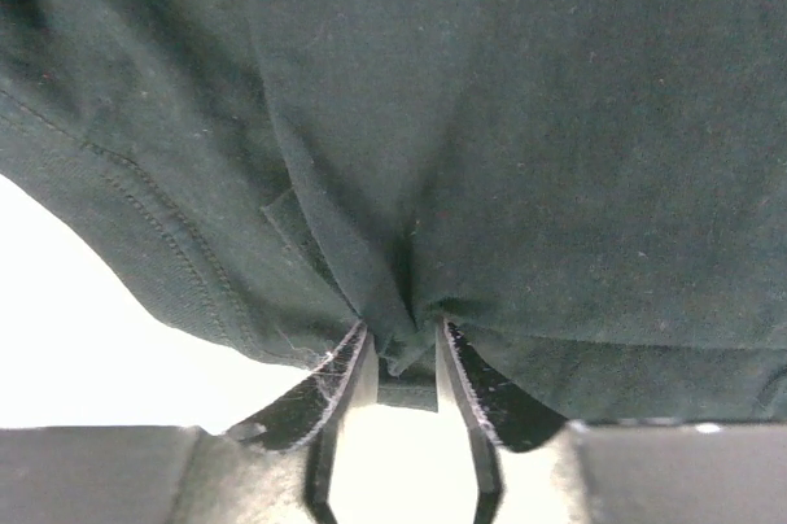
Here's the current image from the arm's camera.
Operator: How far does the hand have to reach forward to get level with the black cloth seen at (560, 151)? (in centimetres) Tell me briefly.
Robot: Around 1.7 cm to go.
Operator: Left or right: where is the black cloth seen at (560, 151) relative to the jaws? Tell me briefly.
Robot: My answer: right.
